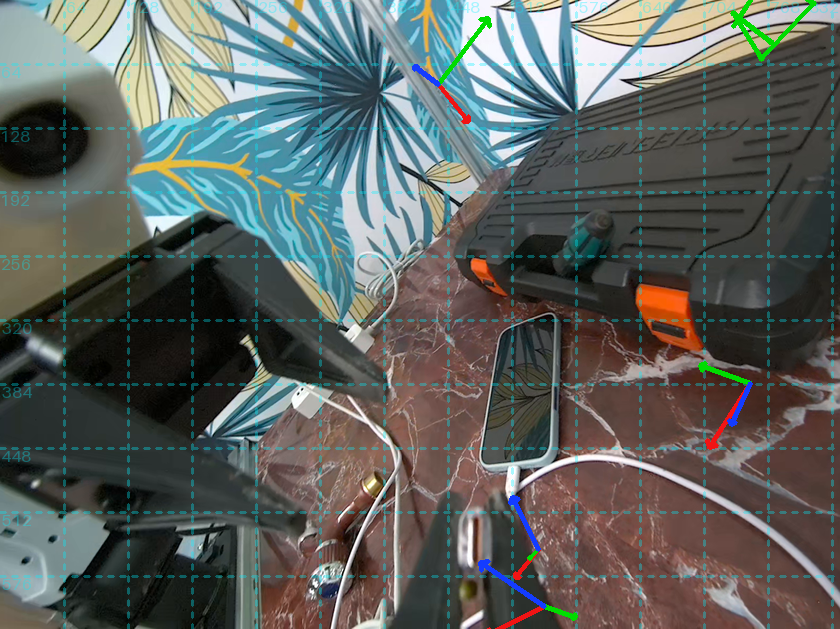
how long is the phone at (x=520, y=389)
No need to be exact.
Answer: 15 cm
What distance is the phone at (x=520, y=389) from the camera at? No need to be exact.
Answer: 34 cm
